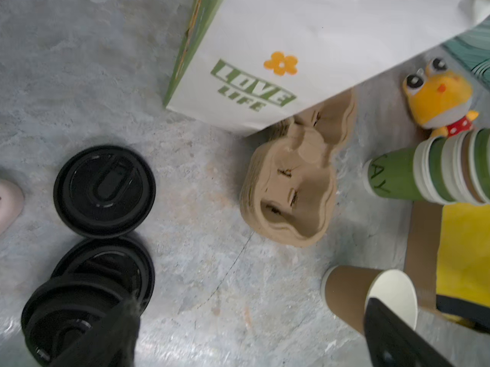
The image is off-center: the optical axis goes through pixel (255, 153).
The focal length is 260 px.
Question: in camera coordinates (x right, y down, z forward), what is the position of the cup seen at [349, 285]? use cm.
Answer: 12.3, 14.3, 31.8

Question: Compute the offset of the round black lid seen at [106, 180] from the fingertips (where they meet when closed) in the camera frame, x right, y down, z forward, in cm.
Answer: -13.8, -3.5, 15.0

